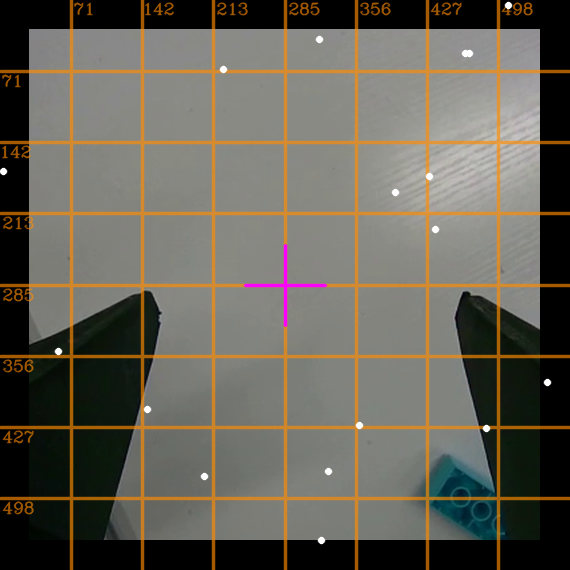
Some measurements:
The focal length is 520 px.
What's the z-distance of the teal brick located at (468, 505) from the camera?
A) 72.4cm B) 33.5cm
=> B) 33.5cm
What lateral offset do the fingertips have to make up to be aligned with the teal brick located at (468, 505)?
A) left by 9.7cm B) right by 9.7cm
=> B) right by 9.7cm
